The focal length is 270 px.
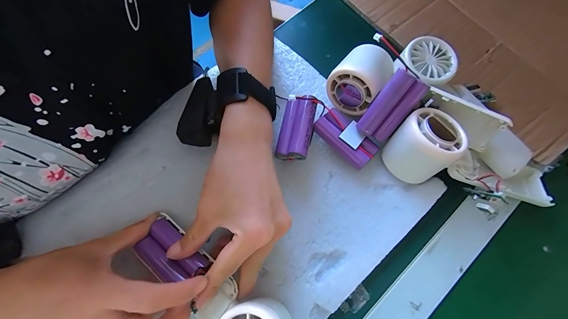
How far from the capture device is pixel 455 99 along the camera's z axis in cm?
24.6

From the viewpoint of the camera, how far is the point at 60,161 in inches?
8.81

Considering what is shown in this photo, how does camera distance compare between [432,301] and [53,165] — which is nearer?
[53,165]

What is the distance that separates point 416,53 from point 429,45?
0.02m

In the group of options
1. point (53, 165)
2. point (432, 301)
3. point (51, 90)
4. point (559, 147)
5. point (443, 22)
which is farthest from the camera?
point (443, 22)

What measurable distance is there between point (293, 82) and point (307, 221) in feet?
0.52

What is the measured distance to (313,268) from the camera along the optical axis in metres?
0.25

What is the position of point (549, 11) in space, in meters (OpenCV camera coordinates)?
(0.396, -0.221, 0.397)

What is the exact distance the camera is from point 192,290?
0.632 feet

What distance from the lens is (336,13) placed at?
0.36 metres

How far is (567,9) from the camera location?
379mm

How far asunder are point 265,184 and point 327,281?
4.52 inches

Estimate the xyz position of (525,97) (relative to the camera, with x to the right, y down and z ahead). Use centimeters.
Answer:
(33.1, -8.5, 36.5)

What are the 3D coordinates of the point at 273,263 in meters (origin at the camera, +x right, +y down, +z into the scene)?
(-0.010, 0.099, 0.254)

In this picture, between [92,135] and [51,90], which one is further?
[92,135]

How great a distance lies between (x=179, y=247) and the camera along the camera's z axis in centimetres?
22.5

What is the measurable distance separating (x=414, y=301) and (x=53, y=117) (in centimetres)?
34.9

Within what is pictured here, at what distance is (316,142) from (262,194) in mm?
108

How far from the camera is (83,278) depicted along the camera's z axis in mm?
188

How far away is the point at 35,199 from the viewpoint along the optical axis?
0.22m

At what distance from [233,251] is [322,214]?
103 mm

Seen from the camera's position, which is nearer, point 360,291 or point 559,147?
point 360,291

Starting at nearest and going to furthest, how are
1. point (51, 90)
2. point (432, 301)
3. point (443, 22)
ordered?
point (51, 90) → point (432, 301) → point (443, 22)
